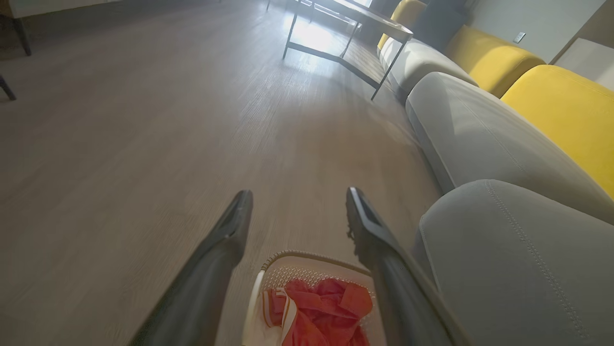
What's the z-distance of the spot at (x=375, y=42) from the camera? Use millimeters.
Roughly 2959 mm.

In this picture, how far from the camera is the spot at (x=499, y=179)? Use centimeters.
Roughly 77 cm.

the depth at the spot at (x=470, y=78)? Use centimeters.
Roughly 161 cm.

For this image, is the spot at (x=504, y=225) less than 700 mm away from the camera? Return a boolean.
True

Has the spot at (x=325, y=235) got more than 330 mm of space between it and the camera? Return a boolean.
True

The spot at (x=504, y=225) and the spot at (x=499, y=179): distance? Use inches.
Roughly 15 in.

